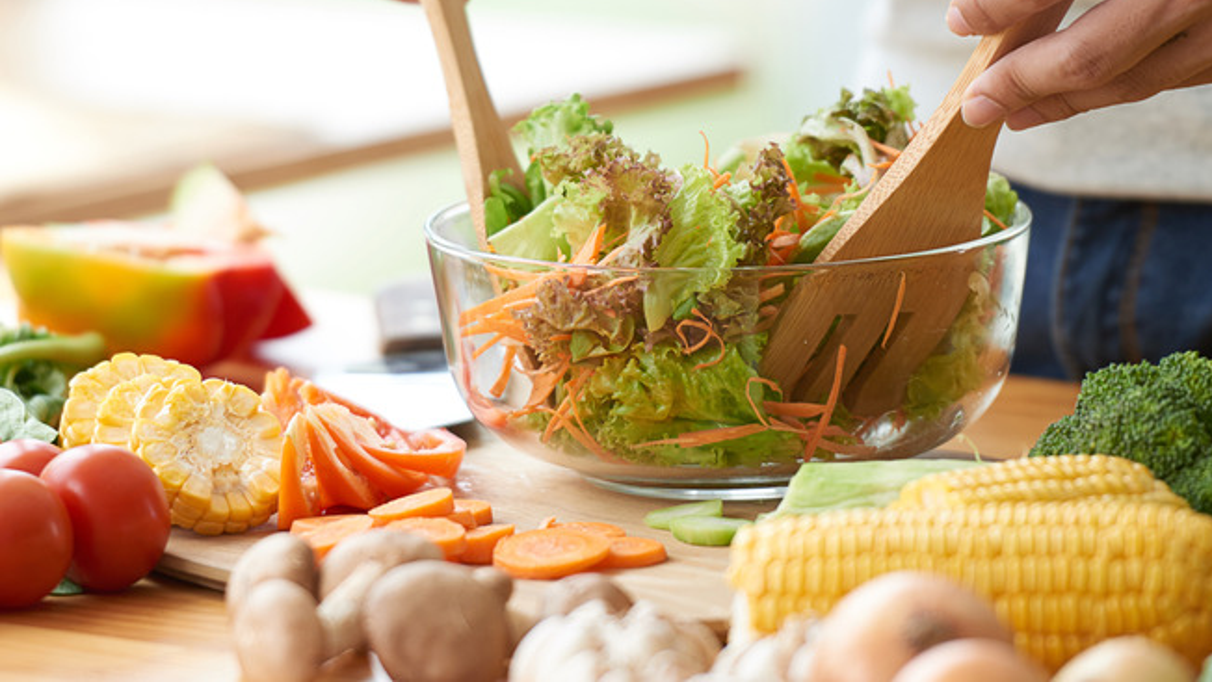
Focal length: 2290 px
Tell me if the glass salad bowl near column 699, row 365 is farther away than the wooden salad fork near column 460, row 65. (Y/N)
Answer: N
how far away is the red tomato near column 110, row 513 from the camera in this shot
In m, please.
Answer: 0.827
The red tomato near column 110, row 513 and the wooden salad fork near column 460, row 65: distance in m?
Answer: 0.286
